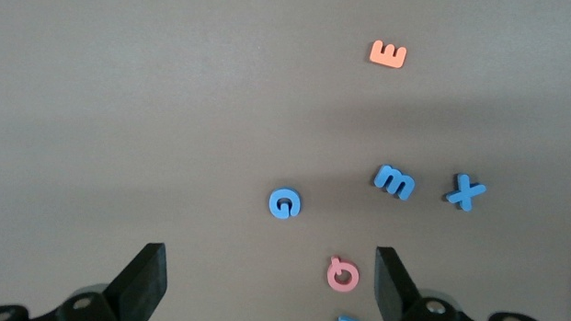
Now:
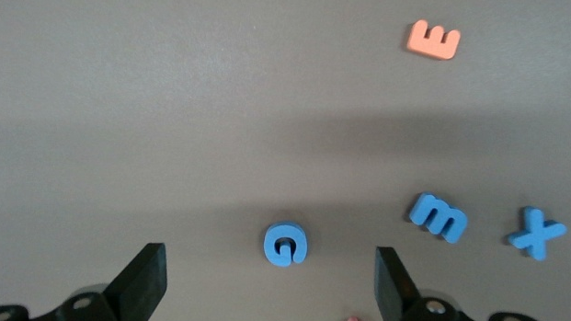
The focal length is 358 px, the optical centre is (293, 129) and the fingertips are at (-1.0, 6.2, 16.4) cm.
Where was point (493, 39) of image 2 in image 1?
[431, 52]
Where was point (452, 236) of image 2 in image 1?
[404, 195]
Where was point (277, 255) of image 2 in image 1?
[278, 210]
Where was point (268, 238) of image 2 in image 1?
[271, 199]
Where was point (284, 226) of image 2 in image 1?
[283, 190]
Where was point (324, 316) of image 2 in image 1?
[313, 255]
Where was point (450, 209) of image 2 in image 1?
[402, 175]
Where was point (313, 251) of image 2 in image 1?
[305, 207]
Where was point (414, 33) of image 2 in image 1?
[373, 49]
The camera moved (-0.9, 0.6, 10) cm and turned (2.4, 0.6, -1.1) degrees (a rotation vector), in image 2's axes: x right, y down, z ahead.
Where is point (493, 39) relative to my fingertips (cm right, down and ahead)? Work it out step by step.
Same point in image 1: (431, 52)
Lens distortion: small
Corrected for the turn = (431, 52) rotated by (-2.4, -0.6, 1.1) degrees = (427, 70)
Parallax in x = 427 - 493 = -66 px
Pixels from centre = 427 - 293 = 134 px
Depth = (focal length · move right - pixels from centre · move ahead) / parallax = (358 · (-0.9) - 134 · 10) / (-66) = (-322.2 - 1340) / (-66) = -1662.2 / (-66) = 25.2 cm
Right of the camera = (x - centre x) · depth / focal length = (493 - 293) · 25.2 / 358 = 14.1 cm
Down from the camera = (y - centre y) · depth / focal length = (39 - 129) · 25.2 / 358 = -6.3 cm
Offset = (right, down, depth) - fingertips = (14.1, -6.3, 25.2) - (-1.0, 6.2, 16.4) = (15.1, -12.5, 8.8) cm
Is that point where the fingertips would close? no
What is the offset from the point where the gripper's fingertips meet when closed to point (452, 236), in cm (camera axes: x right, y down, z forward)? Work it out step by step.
Same point in image 1: (404, 195)
Lens distortion: small
Corrected for the turn = (404, 195) rotated by (-2.4, -0.6, 1.1) degrees = (399, 213)
Parallax in x = 399 - 452 = -53 px
Pixels from centre = 399 - 293 = 106 px
Depth = (focal length · move right - pixels from centre · move ahead) / parallax = (358 · (-0.9) - 106 · 10) / (-53) = (-322.2 - 1060) / (-53) = -1382.2 / (-53) = 26.1 cm
Right of the camera ≈ 11.7 cm
Down from the camera ≈ 7.9 cm
Offset = (right, down, depth) - fingertips = (11.7, 7.9, 26.1) - (-1.0, 6.2, 16.4) = (12.7, 1.7, 9.7) cm
Is that point where the fingertips would close? no
